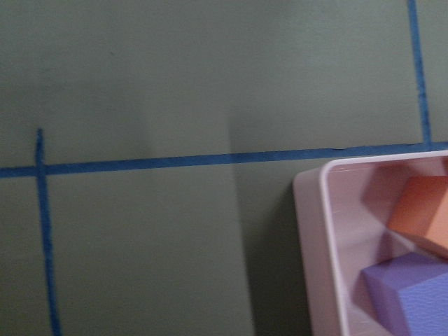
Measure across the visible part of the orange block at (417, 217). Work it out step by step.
Physical span ≈ 7.0 cm
Endpoints: (417, 176), (417, 244)
Span in pixels = 244 - 176 = 68 px
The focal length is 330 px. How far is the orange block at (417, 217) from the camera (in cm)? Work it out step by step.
Distance from the camera = focal length × physical span / span in pixels = 330 × 7.0 / 68 = 34.0 cm
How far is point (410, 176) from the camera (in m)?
0.347
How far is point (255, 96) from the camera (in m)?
0.335
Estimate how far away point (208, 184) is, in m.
0.330
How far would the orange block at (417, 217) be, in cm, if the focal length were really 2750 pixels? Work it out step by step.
Distance from the camera = focal length × physical span / span in pixels = 2750 × 7.0 / 68 = 283.1 cm
